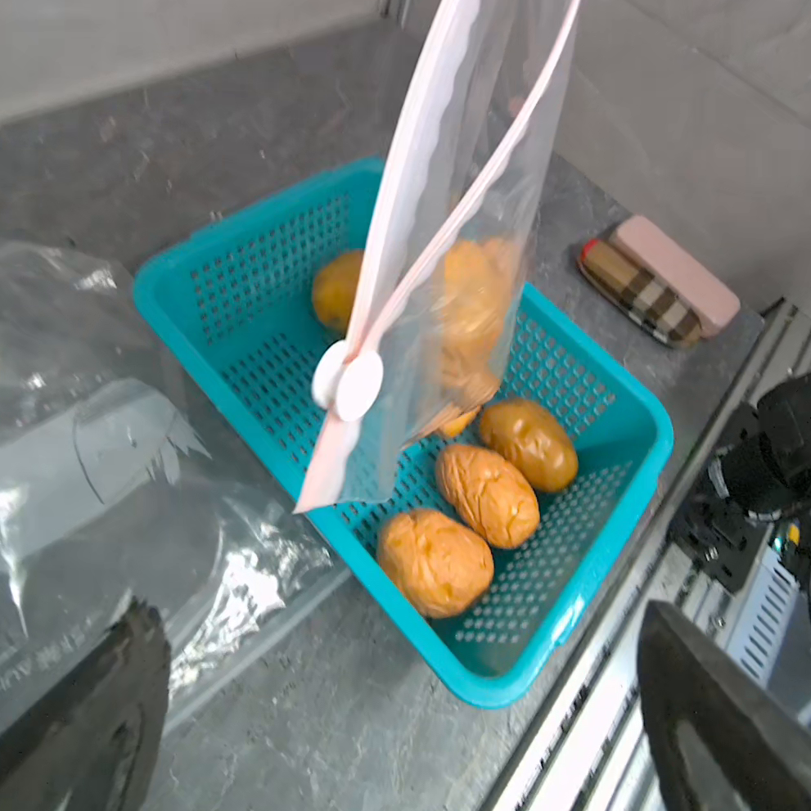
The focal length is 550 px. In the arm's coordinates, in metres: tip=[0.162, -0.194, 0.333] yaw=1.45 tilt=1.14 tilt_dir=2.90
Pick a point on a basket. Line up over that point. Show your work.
Basket: pixel (222, 293)
Going straight down, the gripper lands at: (279, 746)
Error right in the image ≈ -0.088 m
Error up in the image ≈ 0.282 m
Image right, in the arm's axes = (cos(yaw), sin(yaw)) = (cos(1.45), sin(1.45)) = (0.121, 0.993)
Image up, in the arm's axes = (-sin(yaw), cos(yaw)) = (-0.993, 0.121)
Move = error right × image right + error up × image up = -0.088 × (0.121, 0.993) + 0.282 × (-0.993, 0.121) = (-0.291, -0.053) m
Goal = tip + move = (0.162, -0.194) + (-0.291, -0.053) = (-0.129, -0.247) m
Distance to move = √((-0.291)² + (-0.053)²) = 0.296 m
Lined up already (within 0.02 m)? 0.296 ≥ 0.02, so no
